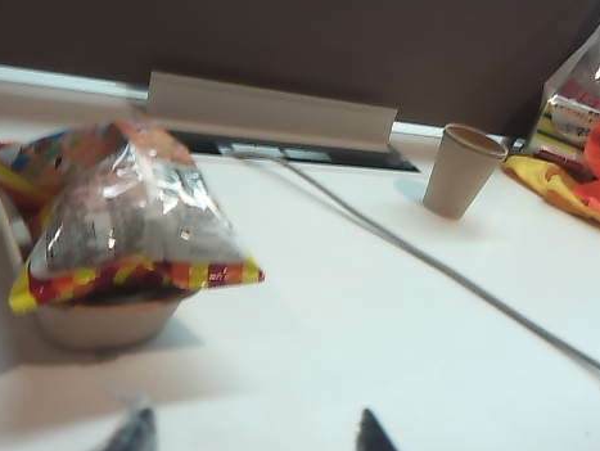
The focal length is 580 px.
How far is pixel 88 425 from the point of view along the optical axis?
1.070ft

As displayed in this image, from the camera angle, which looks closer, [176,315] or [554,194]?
[176,315]

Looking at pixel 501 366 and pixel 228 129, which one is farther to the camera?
pixel 228 129

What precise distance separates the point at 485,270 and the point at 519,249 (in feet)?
0.325

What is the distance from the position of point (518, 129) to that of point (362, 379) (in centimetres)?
75.2

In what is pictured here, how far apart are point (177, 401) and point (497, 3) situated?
74.8 centimetres

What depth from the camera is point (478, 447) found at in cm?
40.1

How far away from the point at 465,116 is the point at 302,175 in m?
0.415

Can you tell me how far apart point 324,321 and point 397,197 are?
0.984 feet

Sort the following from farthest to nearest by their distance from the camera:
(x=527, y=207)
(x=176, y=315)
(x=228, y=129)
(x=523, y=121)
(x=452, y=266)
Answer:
1. (x=523, y=121)
2. (x=527, y=207)
3. (x=228, y=129)
4. (x=452, y=266)
5. (x=176, y=315)

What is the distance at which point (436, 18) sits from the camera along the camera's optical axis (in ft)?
2.690

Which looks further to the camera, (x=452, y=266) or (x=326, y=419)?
(x=452, y=266)

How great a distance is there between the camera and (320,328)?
1.503 feet

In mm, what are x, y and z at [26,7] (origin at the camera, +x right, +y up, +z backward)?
(-286, 229, -609)

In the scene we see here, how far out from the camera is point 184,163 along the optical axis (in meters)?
0.379

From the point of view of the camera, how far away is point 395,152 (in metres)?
0.863

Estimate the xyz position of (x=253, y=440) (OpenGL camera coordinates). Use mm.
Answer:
(-27, -126, -351)

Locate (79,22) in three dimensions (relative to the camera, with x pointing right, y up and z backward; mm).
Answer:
(-243, 223, -639)

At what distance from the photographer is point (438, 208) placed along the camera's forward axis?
2.351ft

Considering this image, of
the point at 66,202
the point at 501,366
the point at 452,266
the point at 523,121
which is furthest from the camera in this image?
the point at 523,121

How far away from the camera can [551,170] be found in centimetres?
92.7

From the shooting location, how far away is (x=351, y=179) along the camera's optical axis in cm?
72.9

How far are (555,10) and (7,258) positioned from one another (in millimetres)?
855
